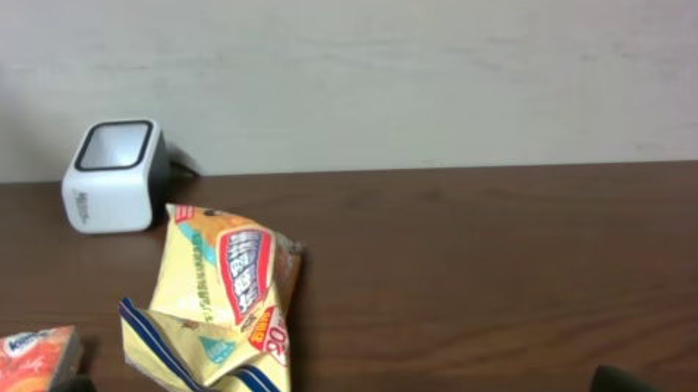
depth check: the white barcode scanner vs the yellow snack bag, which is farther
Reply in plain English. The white barcode scanner is deeper.
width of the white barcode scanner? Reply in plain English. Approximately 0.11 m.
